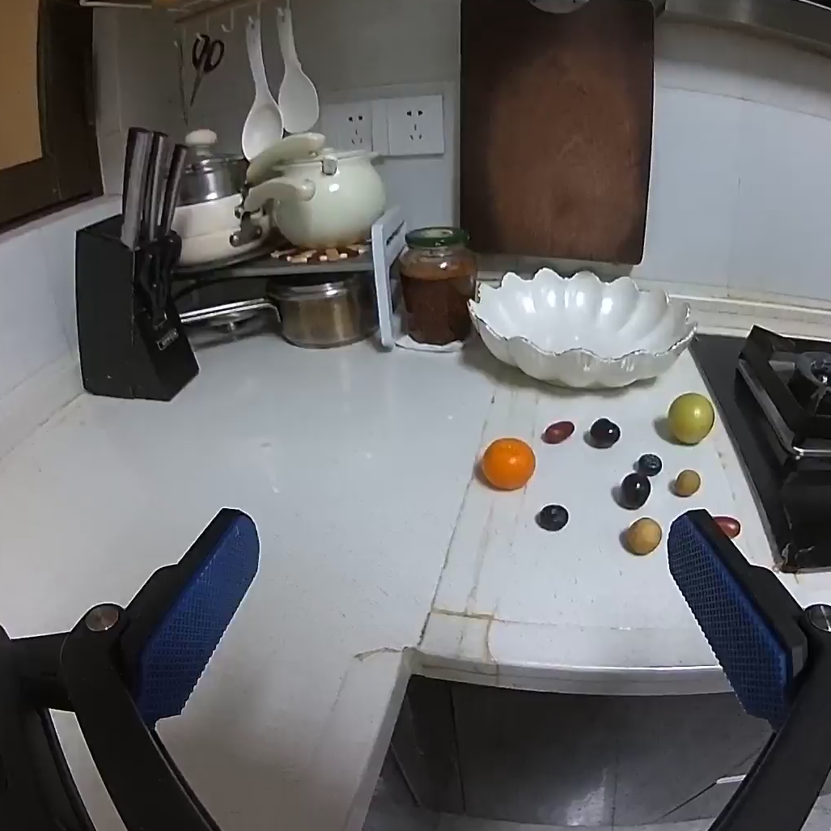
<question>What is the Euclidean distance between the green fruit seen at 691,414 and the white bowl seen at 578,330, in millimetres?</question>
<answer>272 millimetres</answer>
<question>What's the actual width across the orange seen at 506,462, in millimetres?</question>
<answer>46 millimetres</answer>
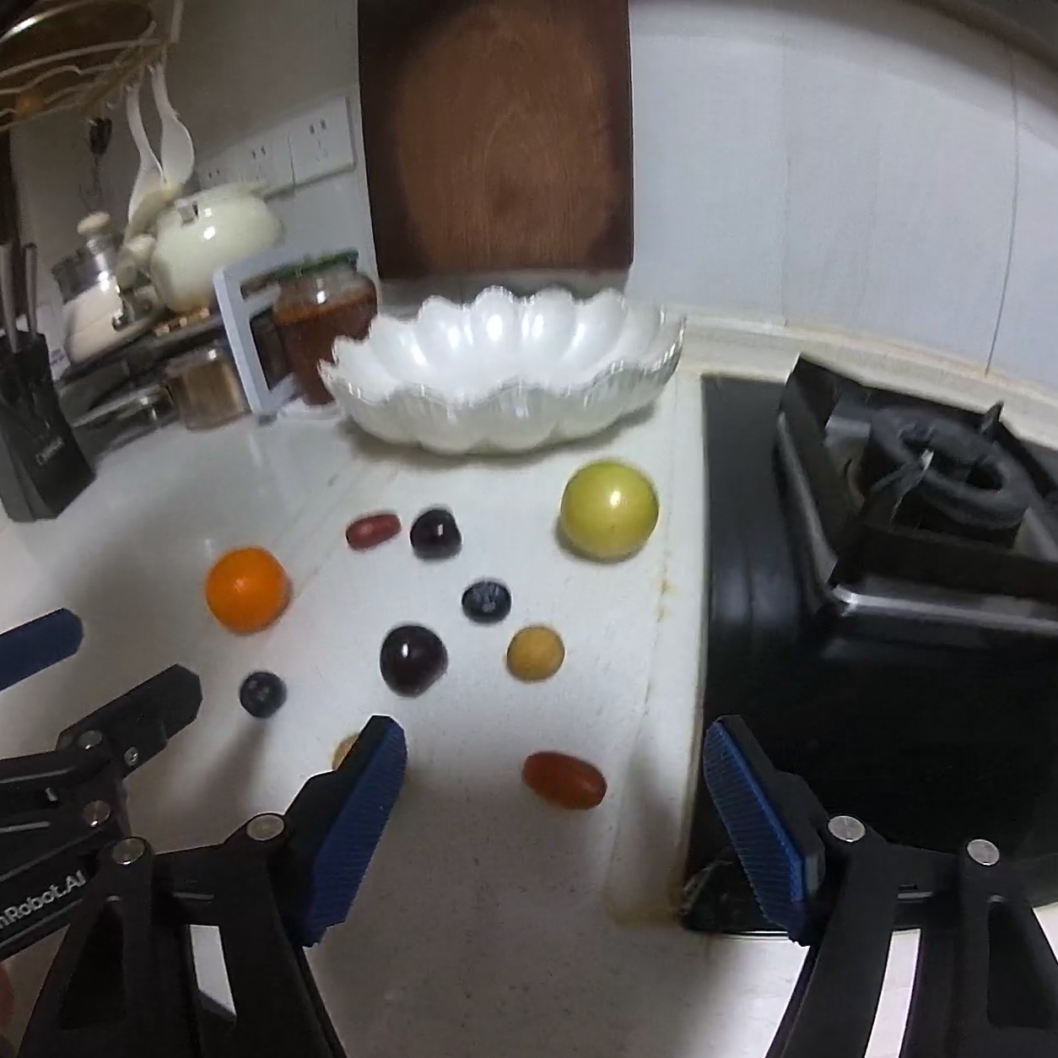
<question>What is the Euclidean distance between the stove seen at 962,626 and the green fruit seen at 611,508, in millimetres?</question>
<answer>190 millimetres</answer>
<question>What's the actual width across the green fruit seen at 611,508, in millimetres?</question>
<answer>46 millimetres</answer>
